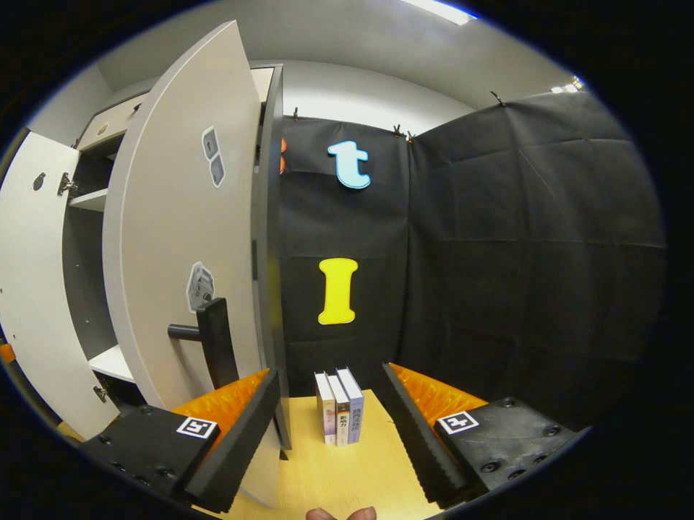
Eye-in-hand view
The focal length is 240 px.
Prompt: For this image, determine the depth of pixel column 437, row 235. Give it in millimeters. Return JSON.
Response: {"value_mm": 978}

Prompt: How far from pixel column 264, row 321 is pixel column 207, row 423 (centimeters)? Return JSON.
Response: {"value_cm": 27.3}

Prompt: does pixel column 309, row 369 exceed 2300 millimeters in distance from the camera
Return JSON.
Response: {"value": false}

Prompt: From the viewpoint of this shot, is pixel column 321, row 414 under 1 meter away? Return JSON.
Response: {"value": true}

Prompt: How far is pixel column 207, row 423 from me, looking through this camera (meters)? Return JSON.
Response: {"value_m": 0.058}

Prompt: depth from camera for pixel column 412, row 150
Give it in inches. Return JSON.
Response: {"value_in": 44.1}

